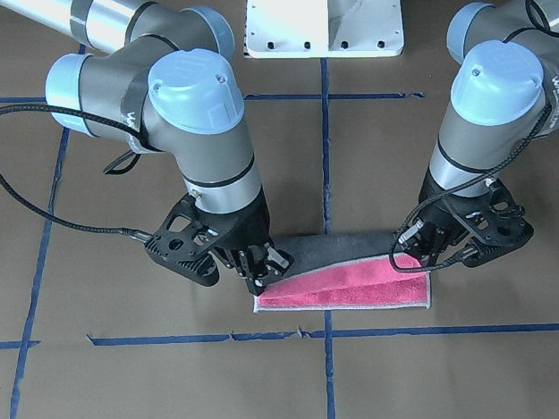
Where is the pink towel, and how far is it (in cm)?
(334, 272), 84.2 cm
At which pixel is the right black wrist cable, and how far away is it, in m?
(125, 164), 0.926 m
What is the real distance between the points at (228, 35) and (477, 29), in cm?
28.5
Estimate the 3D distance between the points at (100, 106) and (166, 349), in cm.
35.8
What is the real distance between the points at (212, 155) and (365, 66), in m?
0.520
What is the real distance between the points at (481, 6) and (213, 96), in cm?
36.3
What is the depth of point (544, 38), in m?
0.649
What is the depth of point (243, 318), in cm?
84.2
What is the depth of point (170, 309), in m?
0.843
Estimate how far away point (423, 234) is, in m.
0.739
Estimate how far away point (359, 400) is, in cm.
80.1
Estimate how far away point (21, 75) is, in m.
0.984
